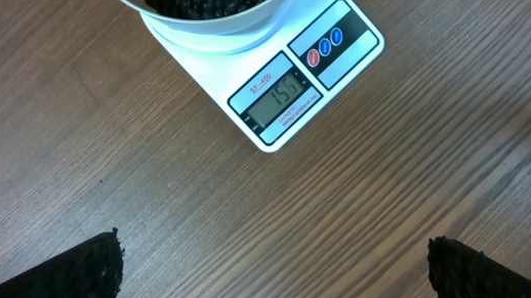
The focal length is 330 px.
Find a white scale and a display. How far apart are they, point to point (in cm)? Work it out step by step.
White scale: pixel (273, 71), depth ≈ 29.2 cm
Display: pixel (286, 91), depth ≈ 29.4 cm
Difference across the image ≈ 2.1 cm
Depth difference = 29.4 - 29.2 = 0.2 cm
Distance = √(difference across the image² + depth difference²) = √(2.1² + 0.2²) = 2.1 cm
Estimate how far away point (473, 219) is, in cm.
30.9
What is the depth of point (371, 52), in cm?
30.1
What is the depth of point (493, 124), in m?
0.316
